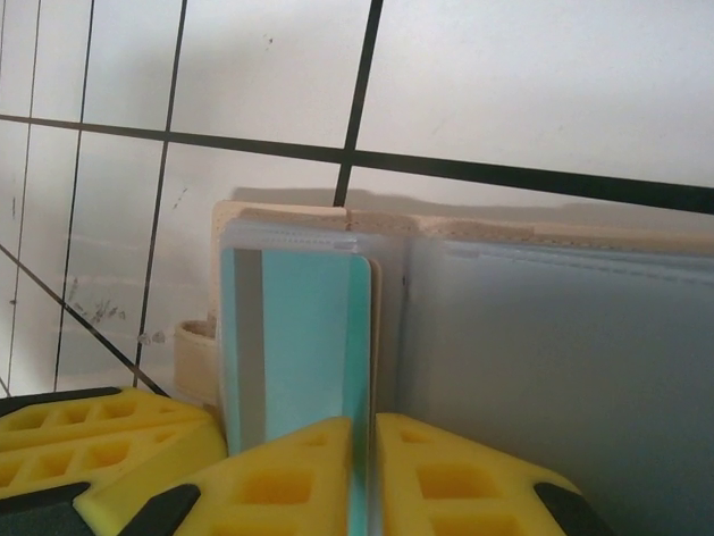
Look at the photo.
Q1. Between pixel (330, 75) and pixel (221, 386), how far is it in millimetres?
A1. The vector from pixel (221, 386) to pixel (330, 75) has a length of 94 mm.

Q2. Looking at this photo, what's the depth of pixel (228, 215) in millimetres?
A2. Pixel (228, 215) lies at roughly 148 mm from the camera.

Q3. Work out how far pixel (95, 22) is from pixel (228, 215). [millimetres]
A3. The distance from pixel (95, 22) to pixel (228, 215) is 163 mm.

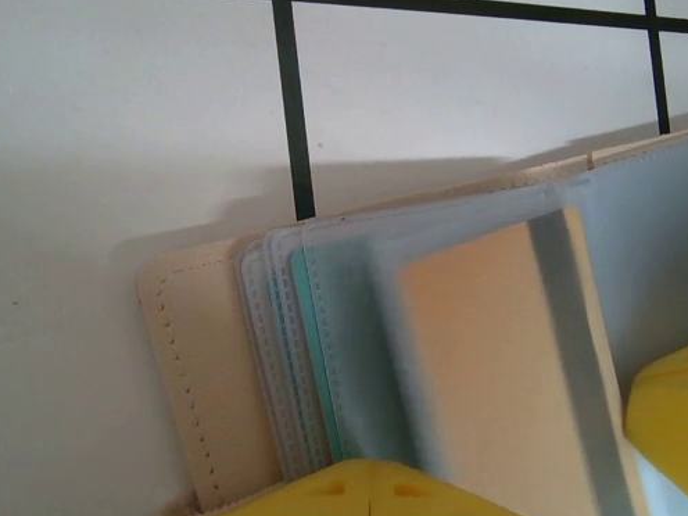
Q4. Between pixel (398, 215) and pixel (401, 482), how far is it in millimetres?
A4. The vector from pixel (401, 482) to pixel (398, 215) has a length of 45 mm.

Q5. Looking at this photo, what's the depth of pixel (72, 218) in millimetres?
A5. Pixel (72, 218) lies at roughly 95 mm from the camera.

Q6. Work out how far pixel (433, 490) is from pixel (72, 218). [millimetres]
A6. The distance from pixel (433, 490) to pixel (72, 218) is 73 mm.

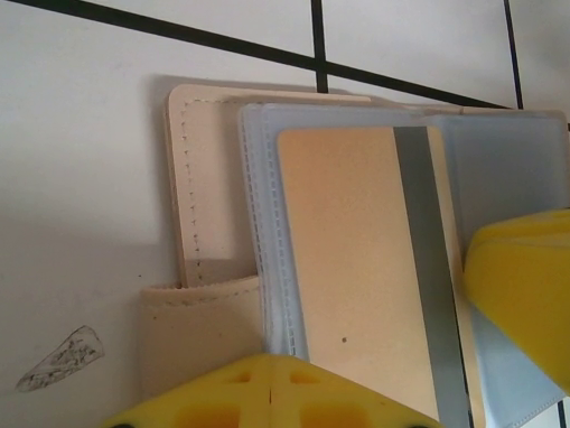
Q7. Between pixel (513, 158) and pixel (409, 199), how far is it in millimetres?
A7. The vector from pixel (409, 199) to pixel (513, 158) has a length of 62 mm.

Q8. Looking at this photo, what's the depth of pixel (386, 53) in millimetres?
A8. Pixel (386, 53) lies at roughly 140 mm from the camera.

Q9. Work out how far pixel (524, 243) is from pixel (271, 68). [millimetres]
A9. The distance from pixel (524, 243) to pixel (271, 68) is 76 mm.

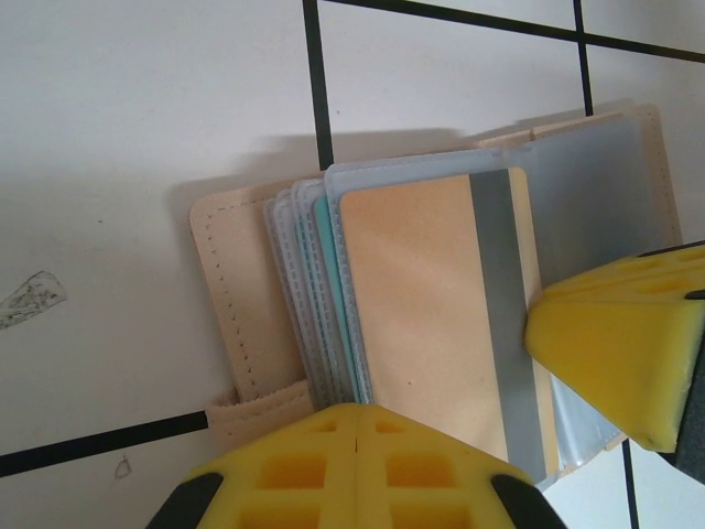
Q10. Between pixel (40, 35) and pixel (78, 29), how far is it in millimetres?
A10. The vector from pixel (78, 29) to pixel (40, 35) has a length of 7 mm.

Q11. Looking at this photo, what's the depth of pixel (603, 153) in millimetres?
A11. Pixel (603, 153) lies at roughly 140 mm from the camera.

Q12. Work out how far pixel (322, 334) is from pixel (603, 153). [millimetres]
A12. The distance from pixel (322, 334) to pixel (603, 153) is 112 mm.

